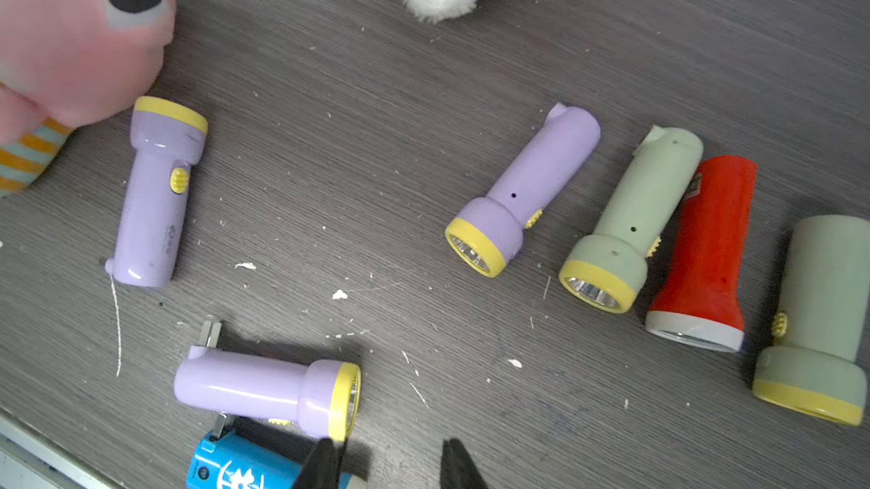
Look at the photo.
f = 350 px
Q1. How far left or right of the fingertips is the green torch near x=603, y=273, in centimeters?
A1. It's 12 centimeters to the right.

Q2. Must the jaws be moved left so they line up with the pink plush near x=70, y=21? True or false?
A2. True

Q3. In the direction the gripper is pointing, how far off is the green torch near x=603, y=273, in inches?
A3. Close to 5 inches.

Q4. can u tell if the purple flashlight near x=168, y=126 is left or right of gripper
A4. Left, judging by the image.

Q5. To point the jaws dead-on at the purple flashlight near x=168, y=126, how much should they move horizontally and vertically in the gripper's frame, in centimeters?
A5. It's 16 centimeters to the left and 5 centimeters up in the gripper's frame.

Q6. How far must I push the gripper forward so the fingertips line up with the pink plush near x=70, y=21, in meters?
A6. 0.18 meters or so.

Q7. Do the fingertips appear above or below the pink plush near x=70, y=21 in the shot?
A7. The fingertips appear below the pink plush near x=70, y=21 in the shot.

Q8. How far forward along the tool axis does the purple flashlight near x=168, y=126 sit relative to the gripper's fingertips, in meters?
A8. About 0.19 meters.

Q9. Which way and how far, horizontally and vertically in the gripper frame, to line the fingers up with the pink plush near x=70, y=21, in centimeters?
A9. To line the gripper up with the pink plush near x=70, y=21 in its own frame, it should move 20 centimeters to the left and 11 centimeters up.

